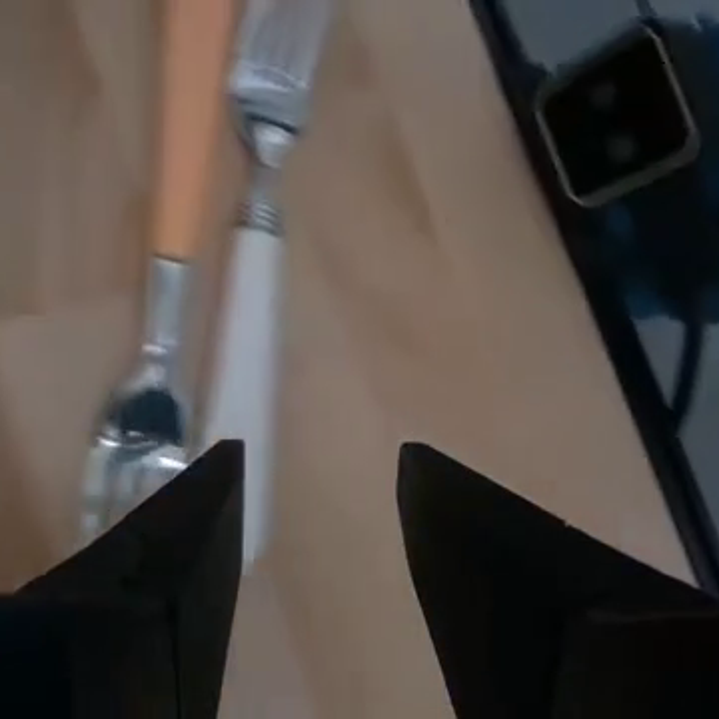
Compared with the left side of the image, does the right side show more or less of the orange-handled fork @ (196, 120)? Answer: Less.
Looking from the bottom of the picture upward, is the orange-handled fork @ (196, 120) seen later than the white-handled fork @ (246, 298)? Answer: Yes.
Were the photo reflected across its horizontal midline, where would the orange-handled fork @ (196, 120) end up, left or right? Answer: Left.
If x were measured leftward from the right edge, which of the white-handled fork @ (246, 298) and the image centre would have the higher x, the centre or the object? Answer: The object.
